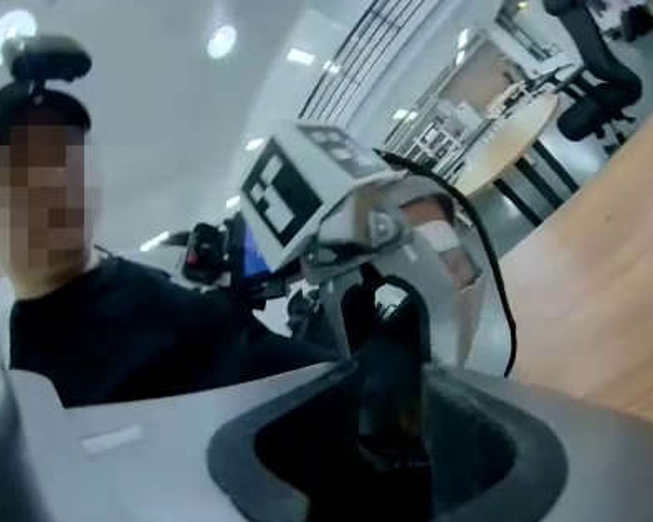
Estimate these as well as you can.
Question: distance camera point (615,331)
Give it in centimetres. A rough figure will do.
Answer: About 20 centimetres.

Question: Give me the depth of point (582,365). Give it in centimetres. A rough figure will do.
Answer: About 22 centimetres.

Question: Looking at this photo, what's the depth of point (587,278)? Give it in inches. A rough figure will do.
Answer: About 11 inches.

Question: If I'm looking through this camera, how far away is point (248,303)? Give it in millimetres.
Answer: About 353 millimetres.

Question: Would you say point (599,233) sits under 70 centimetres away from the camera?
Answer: Yep.

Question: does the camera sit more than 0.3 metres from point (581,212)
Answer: Yep.

